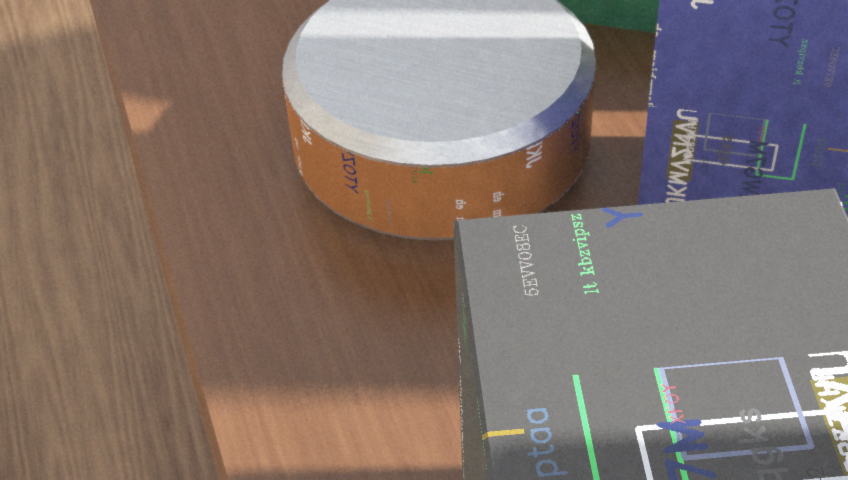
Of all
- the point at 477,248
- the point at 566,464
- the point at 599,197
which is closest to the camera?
the point at 566,464

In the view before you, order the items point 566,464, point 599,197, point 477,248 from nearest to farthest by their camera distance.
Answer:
point 566,464
point 477,248
point 599,197

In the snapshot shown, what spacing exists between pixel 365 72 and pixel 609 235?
134 mm

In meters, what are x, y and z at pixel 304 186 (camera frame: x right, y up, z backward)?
(-0.034, 0.015, -0.364)

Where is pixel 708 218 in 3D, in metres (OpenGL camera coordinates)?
(0.050, 0.004, -0.228)

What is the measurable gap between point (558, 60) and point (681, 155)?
0.053 metres

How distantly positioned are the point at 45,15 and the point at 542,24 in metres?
1.303

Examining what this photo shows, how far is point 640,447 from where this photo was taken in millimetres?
195

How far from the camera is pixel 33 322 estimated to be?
3.952ft

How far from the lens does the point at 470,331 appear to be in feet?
0.698

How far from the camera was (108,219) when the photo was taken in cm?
129.7

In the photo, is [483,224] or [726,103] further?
[726,103]

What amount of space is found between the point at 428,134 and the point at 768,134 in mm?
83

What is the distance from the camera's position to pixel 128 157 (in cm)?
136.1

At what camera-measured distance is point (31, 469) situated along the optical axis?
1.089m

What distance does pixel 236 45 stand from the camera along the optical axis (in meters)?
0.412

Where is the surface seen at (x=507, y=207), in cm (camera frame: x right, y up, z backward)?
(2.2, 0.8, -33.8)

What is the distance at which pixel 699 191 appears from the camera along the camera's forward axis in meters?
0.312

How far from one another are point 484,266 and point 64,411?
38.39 inches

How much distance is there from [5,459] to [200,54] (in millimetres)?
784

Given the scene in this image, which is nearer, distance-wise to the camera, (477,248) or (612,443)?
(612,443)

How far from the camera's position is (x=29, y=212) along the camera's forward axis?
1.309 metres

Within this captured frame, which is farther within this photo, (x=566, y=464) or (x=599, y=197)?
(x=599, y=197)
